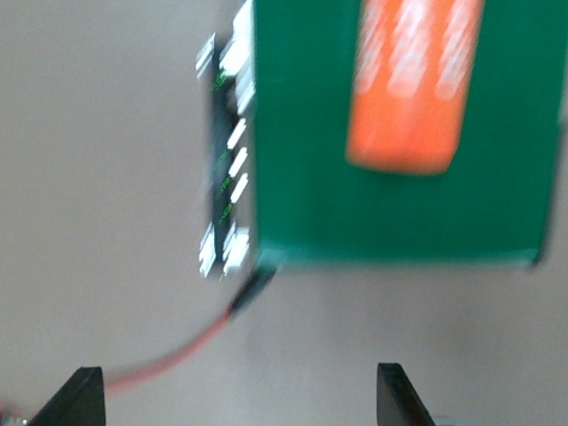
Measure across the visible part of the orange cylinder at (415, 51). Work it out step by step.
Actual size ~ 5.3 cm
Endpoints: (358, 44), (473, 60)
Size in the image = sqrt((473 - 358)**2 + (60 - 44)**2) = 116 px
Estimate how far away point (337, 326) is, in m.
0.331
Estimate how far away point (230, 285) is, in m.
0.325
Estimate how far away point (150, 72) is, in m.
0.288
